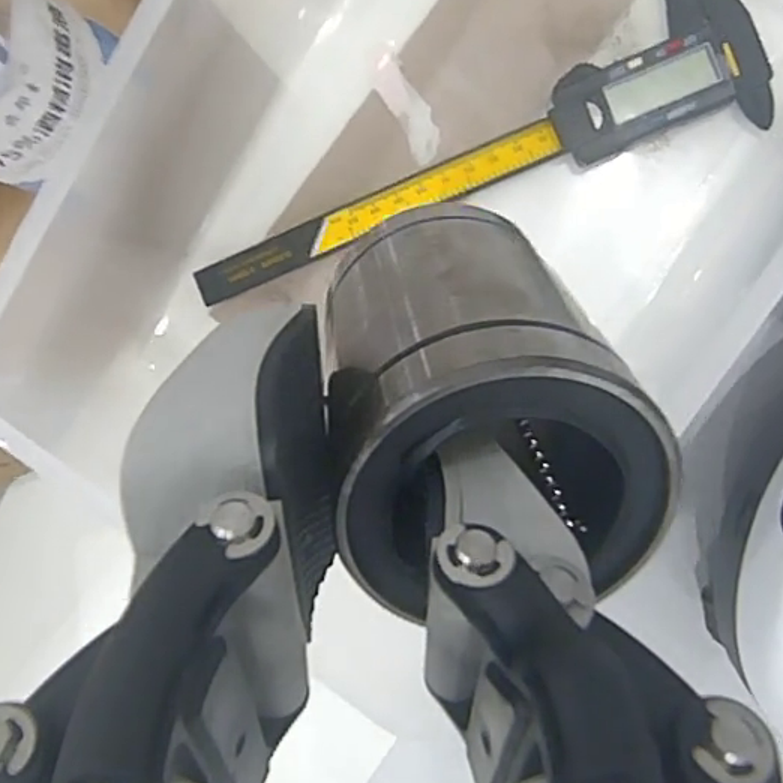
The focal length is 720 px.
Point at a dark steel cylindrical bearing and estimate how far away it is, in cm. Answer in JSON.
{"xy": [453, 332], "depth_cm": 10.8}
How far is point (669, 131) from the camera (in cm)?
27.1
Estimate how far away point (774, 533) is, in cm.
64.8
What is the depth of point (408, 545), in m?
0.110
